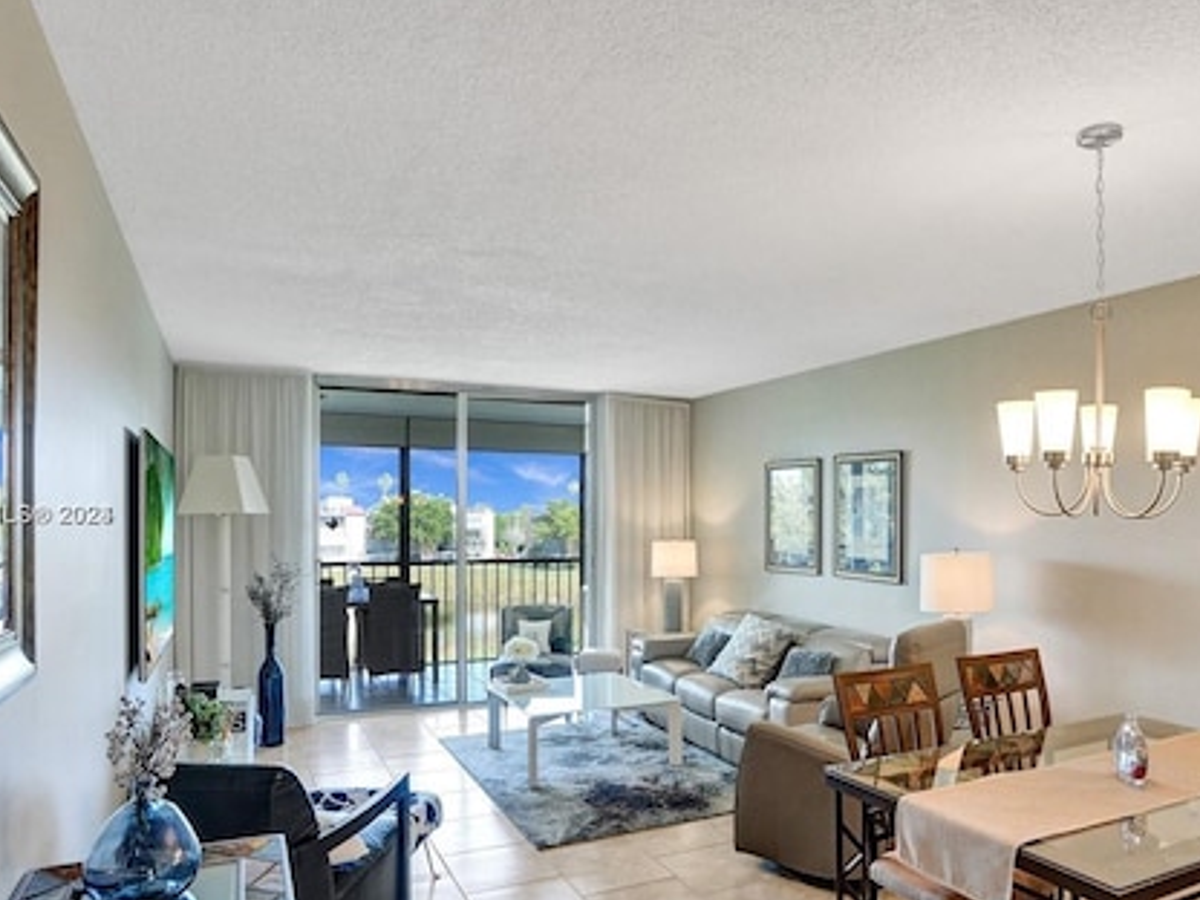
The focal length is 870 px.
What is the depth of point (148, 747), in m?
1.637
